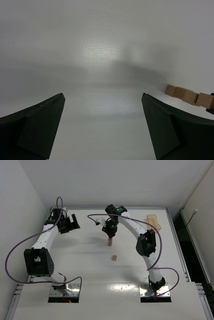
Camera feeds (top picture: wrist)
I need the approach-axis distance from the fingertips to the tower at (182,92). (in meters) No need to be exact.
0.11 m
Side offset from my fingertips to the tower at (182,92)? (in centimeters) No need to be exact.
right 20 cm
